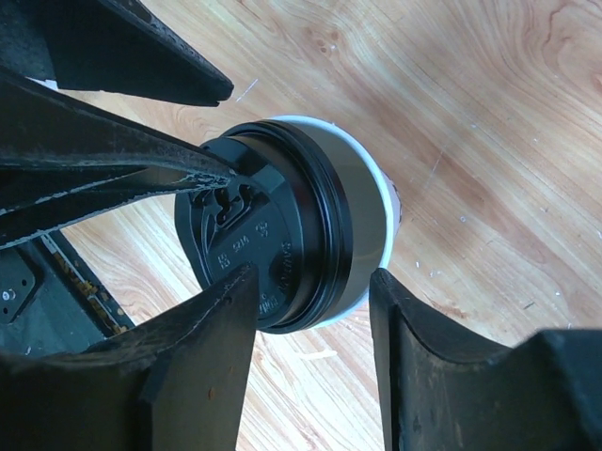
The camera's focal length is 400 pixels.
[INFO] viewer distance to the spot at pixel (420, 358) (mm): 66
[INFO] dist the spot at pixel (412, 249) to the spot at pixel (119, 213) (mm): 243
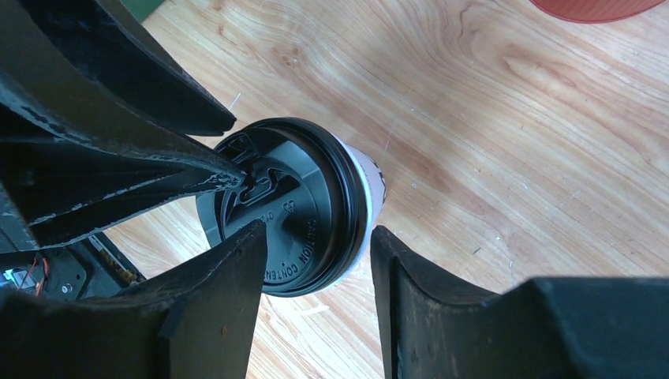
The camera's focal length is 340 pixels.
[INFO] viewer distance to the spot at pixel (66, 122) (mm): 70
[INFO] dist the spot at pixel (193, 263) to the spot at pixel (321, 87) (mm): 208
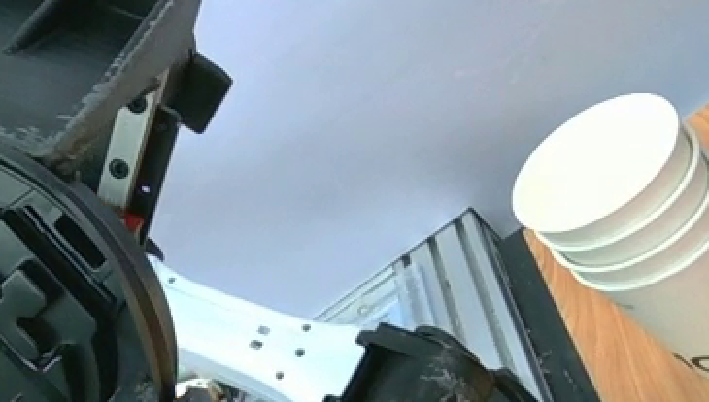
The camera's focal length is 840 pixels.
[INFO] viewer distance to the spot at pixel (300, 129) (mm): 750
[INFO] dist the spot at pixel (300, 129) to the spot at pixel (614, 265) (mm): 365
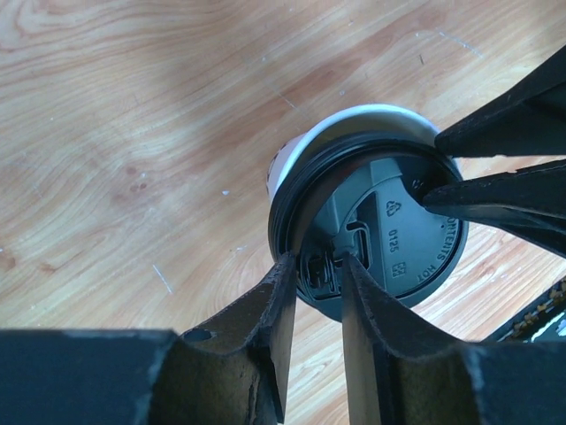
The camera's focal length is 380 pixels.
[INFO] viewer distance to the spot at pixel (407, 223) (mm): 154
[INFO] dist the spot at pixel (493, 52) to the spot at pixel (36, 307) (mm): 362
